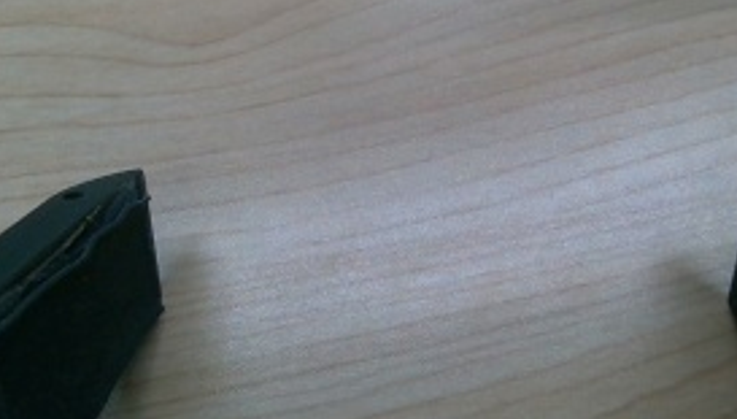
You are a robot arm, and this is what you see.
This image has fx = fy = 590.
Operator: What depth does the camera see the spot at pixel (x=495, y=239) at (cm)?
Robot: It's roughly 13.0 cm from the lens.
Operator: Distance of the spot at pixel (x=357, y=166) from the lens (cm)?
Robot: Approximately 13.7 cm.
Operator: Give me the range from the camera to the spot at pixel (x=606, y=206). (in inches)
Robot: I'd estimate 5.2 in.
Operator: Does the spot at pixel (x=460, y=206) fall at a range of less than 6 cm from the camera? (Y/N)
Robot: N
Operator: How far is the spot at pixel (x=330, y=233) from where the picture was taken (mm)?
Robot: It's roughly 132 mm from the lens.
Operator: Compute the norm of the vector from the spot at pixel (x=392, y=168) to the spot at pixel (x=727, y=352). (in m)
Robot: They're about 0.081 m apart.
